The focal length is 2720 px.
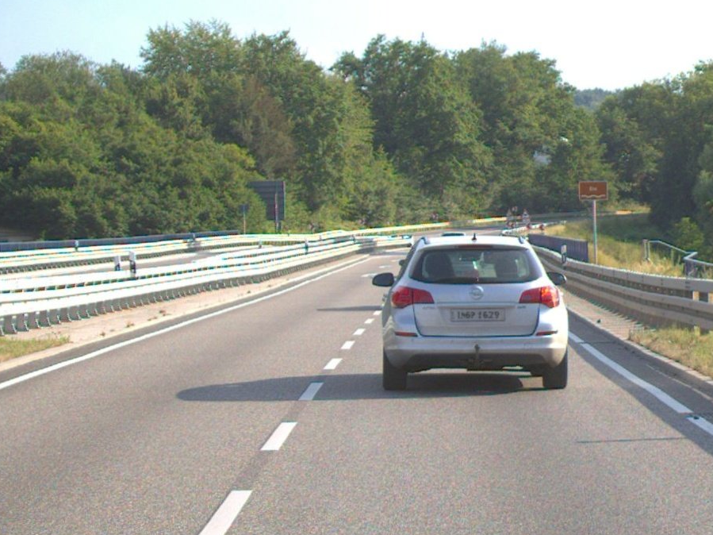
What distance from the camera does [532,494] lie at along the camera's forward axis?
17165mm

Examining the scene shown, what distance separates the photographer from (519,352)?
24.5m

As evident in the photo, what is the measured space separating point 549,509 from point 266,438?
697cm

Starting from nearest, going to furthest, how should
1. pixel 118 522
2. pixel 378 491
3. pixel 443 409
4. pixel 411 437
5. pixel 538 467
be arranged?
1. pixel 118 522
2. pixel 378 491
3. pixel 538 467
4. pixel 411 437
5. pixel 443 409

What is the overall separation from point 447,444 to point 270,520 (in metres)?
6.33

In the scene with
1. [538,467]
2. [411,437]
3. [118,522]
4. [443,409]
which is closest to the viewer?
[118,522]

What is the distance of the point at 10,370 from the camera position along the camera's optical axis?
33.9m

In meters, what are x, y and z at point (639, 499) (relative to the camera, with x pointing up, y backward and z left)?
(-1.43, -16.76, -1.75)

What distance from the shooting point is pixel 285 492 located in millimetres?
17369

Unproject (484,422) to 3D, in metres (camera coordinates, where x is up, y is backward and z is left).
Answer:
(-1.40, -24.66, -1.16)

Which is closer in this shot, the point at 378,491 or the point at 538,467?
the point at 378,491

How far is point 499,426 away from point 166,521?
8.75 metres

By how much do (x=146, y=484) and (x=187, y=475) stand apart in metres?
0.94

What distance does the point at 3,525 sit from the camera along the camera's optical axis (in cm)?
1527

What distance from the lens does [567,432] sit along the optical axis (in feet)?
76.8

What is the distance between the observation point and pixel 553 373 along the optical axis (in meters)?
24.4

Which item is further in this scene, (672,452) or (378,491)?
(672,452)

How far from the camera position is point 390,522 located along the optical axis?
50.4 ft

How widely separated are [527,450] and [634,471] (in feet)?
8.23

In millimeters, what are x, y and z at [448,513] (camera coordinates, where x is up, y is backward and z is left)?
(-1428, -15884, -537)

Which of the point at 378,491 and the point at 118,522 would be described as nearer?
the point at 118,522

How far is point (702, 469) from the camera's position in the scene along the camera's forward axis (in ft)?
62.7

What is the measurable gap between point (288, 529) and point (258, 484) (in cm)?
295
